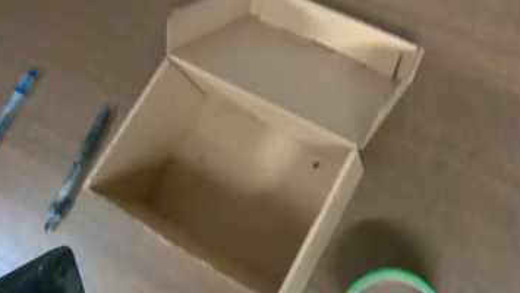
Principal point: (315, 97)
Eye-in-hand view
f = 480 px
1. Could you estimate how far the tape roll is from the gripper's fingertips in each direction? Please give signed x, y, z in millimeters, where the axes are x right, y down, z forward.
(61, 110, 294)
